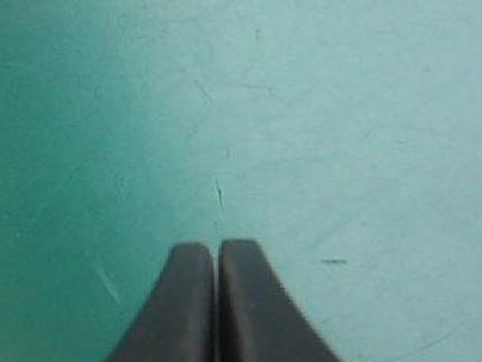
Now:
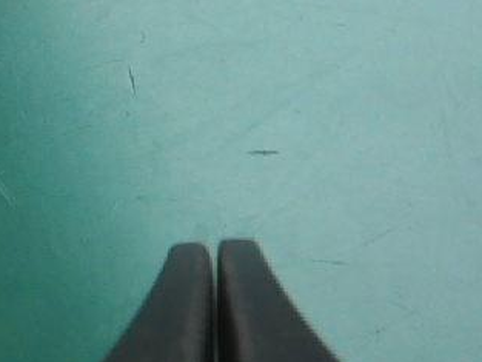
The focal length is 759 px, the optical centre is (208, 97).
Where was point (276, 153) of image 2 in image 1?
[345, 262]
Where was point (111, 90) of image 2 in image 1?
[201, 201]
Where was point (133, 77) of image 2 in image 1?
[219, 190]
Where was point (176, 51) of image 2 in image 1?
[256, 166]
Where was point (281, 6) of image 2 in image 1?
[348, 125]
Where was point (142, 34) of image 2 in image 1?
[227, 150]
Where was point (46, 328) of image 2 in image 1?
out of view
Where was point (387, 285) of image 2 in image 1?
out of view
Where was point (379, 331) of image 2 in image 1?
out of view
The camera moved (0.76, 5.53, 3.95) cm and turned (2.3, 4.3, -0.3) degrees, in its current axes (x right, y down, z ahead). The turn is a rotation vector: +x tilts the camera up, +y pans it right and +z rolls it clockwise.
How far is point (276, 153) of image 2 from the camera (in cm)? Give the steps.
In image 1: (345, 262)
Lens distortion: small
Corrected for the turn = (345, 262) rotated by (-2.3, -4.3, 0.3) degrees = (287, 293)
Disparity in y = 293 − 153 = 140 px
Pixels from centre = 293 − 97 = 196 px
Depth = (focal length × move down − pixels from centre × move ahead) ÷ disparity = (759 × 5.53 − 196 × 3.95) ÷ 140 = (4197.27 − 774.2) ÷ 140 = 3423.07 ÷ 140 = 24.5 cm
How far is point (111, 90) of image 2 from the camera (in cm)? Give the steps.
In image 1: (201, 201)
Lens distortion: small
Corrected for the turn = (201, 201) rotated by (-2.3, -4.3, 0.3) degrees = (143, 232)
Disparity in y = 232 − 90 = 142 px
Pixels from centre = 232 − 97 = 135 px
Depth = (focal length × move down − pixels from centre × move ahead) ÷ disparity = (759 × 5.53 − 135 × 3.95) ÷ 142 = (4197.27 − 533.25) ÷ 142 = 3664.02 ÷ 142 = 25.8 cm
